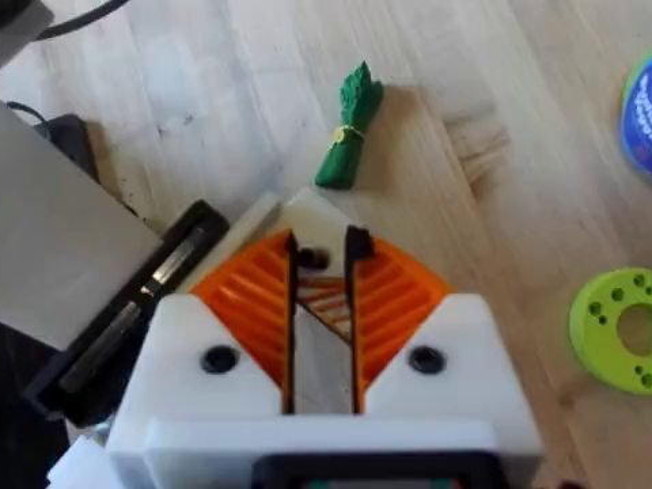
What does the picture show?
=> A white and orange gripper is over a wooden table with a tied green bundle, a round holed piece and a few other items around it.
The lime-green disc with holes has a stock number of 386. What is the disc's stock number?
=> The disc's stock number is 386.
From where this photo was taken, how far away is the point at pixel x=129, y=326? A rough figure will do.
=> around 20 cm
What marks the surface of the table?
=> It has wood grain with a darker brown patch.
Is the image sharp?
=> No, somewhat blurry
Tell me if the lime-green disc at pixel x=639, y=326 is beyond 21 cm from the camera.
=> yes
